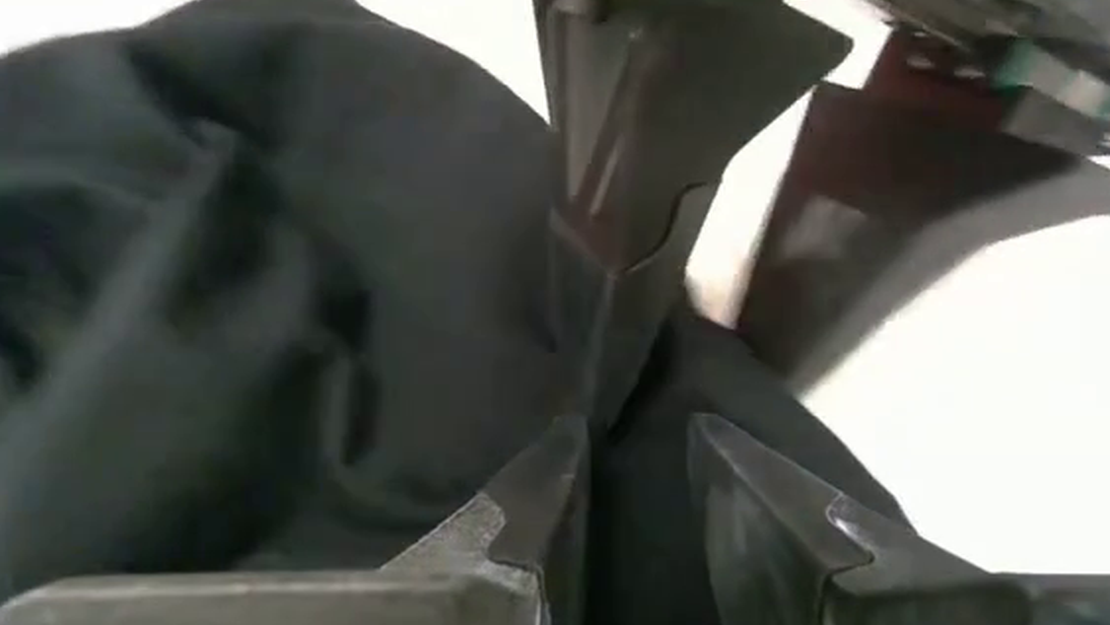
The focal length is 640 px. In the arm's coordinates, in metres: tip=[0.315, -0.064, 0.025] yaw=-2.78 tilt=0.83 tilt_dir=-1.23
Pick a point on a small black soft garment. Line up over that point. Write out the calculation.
Small black soft garment: pixel (257, 357)
Going straight down, the gripper lands at: (633, 467)
Error right in the picture ≈ -0.078 m
Error up in the picture ≈ 0.024 m
Picture right, in the arm's axes = (cos(yaw), sin(yaw)) = (cos(-2.78), sin(-2.78)) = (-0.935, -0.354)
Picture up, in the arm's axes = (-sin(yaw), cos(yaw)) = (0.354, -0.935)
Move = error right * picture right + error up * picture up = -0.078 * (-0.935, -0.354) + 0.024 * (0.354, -0.935) = (0.081, 0.005) m
Target = tip + move = (0.315, -0.064) + (0.081, 0.005) = (0.396, -0.059) m
Distance to move = sqrt(0.081^2 + 0.005^2) = 0.081 m
Already lined up (within 0.02 m)? 0.081 >= 0.02, so no
